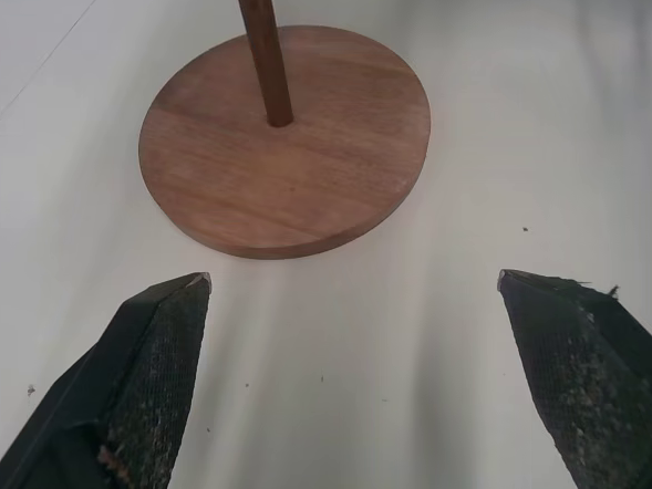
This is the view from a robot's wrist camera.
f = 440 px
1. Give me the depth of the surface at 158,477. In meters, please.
0.070 meters
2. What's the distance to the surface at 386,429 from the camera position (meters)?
0.153 meters
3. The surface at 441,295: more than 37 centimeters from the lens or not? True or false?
False
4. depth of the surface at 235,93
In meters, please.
0.225 meters
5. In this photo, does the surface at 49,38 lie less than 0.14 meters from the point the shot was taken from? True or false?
False
